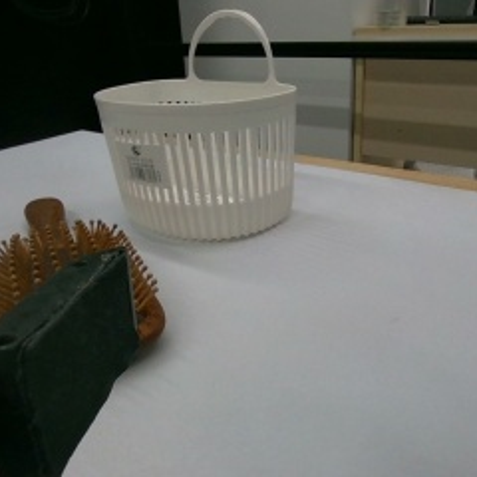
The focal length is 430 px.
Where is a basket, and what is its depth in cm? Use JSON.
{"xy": [199, 134], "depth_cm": 28.1}
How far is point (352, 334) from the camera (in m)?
0.223
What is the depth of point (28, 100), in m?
1.402
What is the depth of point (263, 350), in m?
0.214
